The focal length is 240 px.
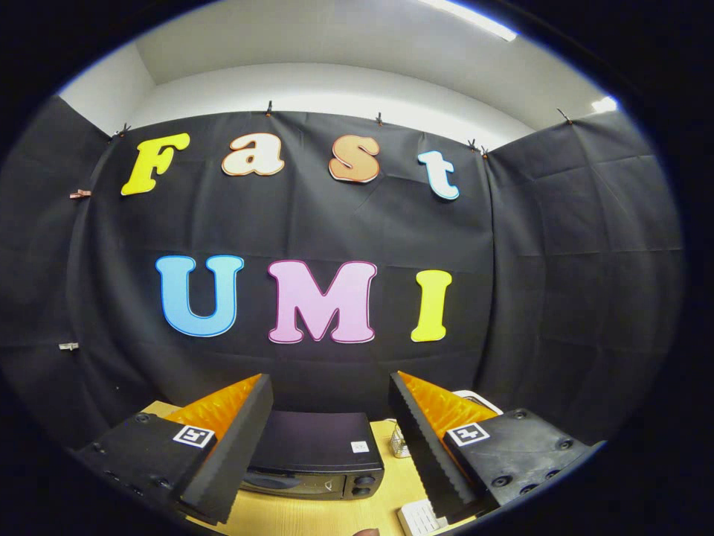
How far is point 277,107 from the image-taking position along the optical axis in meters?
0.868

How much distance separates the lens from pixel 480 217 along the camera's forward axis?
99.5 cm

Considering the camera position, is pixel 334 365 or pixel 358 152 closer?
pixel 334 365

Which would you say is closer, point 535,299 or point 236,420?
point 236,420

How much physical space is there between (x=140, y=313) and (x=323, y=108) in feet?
4.220

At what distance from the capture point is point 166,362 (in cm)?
61.2

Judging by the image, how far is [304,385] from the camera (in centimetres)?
72.1

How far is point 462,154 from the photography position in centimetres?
103.5

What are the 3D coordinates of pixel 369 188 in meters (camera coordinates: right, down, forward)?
(0.052, -0.342, 0.875)

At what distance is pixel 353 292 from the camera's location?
0.800 metres

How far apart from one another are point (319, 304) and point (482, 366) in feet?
2.621

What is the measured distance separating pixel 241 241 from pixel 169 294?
1.115 ft

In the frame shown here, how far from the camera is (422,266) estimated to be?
876 mm

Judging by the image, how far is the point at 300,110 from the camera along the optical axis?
2.923 ft

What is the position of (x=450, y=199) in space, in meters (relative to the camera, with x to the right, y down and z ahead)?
(0.406, -0.339, 0.959)

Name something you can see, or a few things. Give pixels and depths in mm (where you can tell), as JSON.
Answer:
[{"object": "wooden table", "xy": [308, 517]}, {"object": "small wire basket", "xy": [398, 441]}, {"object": "toaster oven", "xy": [314, 454], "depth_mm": 303}]

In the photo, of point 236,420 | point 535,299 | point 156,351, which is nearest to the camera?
point 236,420

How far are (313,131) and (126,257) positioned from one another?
950mm
